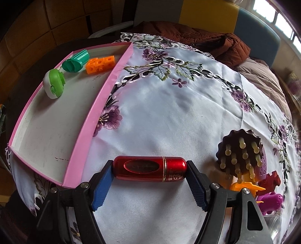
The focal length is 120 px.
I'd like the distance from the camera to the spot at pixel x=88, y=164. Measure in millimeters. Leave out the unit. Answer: 117
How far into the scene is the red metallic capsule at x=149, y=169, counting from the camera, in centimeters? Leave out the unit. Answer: 10.1
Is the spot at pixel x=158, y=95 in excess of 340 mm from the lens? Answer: no
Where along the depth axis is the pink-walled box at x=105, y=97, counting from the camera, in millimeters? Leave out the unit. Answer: 148
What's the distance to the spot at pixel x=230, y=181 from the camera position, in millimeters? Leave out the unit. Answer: 114
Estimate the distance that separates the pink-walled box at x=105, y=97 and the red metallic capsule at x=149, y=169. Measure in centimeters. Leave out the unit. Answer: 11.2
